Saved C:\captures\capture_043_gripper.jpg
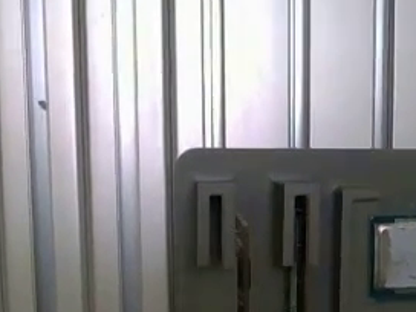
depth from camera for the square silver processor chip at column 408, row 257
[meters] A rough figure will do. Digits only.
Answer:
0.26
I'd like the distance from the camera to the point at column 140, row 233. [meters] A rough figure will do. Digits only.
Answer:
0.27
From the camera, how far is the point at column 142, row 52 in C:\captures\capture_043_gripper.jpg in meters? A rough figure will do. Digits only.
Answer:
0.27
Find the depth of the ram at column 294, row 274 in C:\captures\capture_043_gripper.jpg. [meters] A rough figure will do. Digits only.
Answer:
0.26
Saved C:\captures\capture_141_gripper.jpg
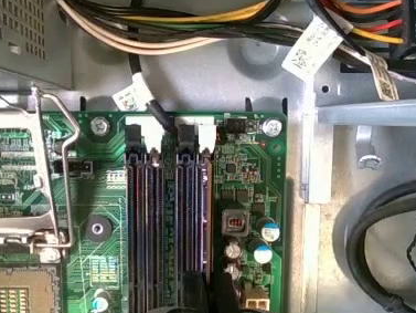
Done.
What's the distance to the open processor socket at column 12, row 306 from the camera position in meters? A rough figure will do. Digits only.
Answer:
0.18
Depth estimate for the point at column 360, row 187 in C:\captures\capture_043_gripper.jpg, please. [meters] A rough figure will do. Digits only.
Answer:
0.27
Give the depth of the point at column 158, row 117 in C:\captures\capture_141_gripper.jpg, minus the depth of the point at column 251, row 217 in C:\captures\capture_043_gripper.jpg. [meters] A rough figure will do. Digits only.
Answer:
-0.09
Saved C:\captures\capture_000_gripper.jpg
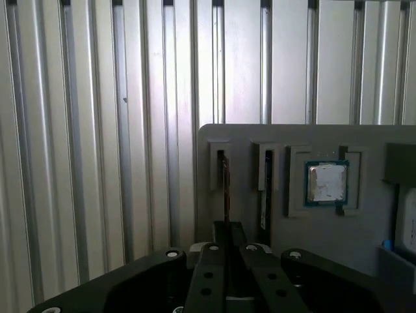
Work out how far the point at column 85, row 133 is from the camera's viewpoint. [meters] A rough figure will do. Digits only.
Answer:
0.21
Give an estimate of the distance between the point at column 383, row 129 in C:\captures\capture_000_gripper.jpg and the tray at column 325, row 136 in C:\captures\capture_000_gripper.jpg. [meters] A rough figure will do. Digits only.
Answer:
0.05
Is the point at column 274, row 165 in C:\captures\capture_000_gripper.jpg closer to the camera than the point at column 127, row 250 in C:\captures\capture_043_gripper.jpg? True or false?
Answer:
true
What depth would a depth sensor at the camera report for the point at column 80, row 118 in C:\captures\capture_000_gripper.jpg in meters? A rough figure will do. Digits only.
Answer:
0.20
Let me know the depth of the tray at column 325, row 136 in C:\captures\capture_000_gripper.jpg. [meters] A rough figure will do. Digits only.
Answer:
0.21
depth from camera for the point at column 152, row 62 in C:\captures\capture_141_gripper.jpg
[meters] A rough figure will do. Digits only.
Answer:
0.19
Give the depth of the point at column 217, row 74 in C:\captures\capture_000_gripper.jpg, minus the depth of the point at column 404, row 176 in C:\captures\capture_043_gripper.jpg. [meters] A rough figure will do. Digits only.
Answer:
-0.06
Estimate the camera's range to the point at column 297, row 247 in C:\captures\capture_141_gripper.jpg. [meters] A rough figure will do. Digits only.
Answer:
0.20
